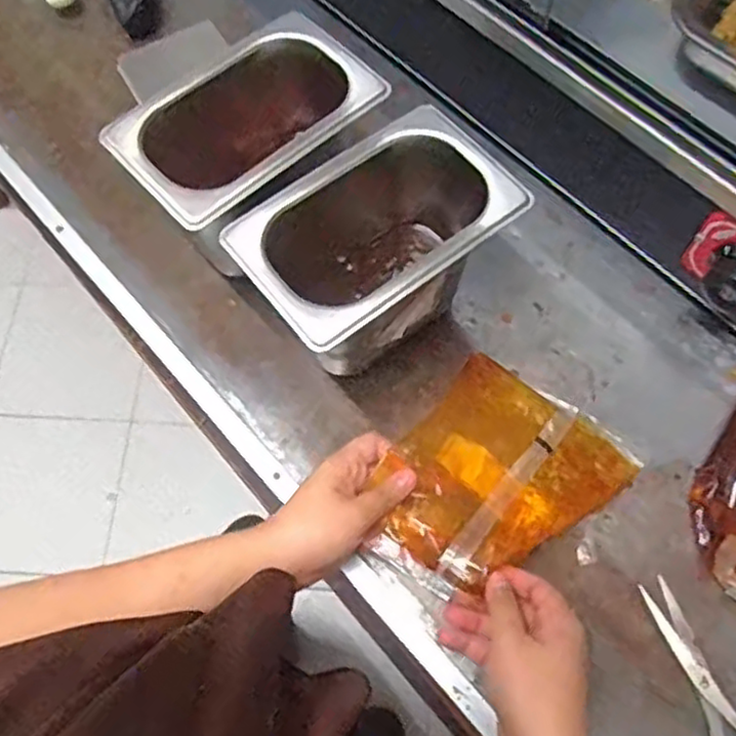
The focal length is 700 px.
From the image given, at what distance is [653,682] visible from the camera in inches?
18.24

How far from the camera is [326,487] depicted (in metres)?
0.45

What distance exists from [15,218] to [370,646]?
61.71 inches

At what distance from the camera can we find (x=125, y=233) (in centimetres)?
61.5

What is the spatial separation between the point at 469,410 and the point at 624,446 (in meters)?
0.12

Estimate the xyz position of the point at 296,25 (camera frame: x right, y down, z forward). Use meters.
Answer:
(-0.056, -0.267, 0.548)

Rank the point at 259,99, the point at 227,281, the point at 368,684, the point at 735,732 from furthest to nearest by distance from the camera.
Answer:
1. the point at 227,281
2. the point at 259,99
3. the point at 735,732
4. the point at 368,684

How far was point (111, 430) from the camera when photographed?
148.0cm

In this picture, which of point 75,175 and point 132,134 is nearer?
point 132,134

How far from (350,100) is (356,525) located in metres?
0.29

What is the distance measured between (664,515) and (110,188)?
531 mm

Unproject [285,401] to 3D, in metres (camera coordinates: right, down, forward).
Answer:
(-0.065, 0.026, 0.550)

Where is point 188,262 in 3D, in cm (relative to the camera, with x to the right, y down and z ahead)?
(-15.1, -8.8, 59.0)

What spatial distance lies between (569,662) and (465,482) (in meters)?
0.14

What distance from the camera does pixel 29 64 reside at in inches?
28.41

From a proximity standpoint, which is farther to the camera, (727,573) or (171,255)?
(171,255)

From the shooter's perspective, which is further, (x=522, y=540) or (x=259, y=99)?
(x=259, y=99)

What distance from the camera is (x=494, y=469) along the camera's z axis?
0.50 meters

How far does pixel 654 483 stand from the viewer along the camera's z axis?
52.1 cm

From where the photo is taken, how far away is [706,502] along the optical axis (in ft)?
1.65

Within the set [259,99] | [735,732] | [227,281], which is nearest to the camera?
[735,732]

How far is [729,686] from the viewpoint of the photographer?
462 mm

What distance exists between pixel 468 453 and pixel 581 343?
0.15m
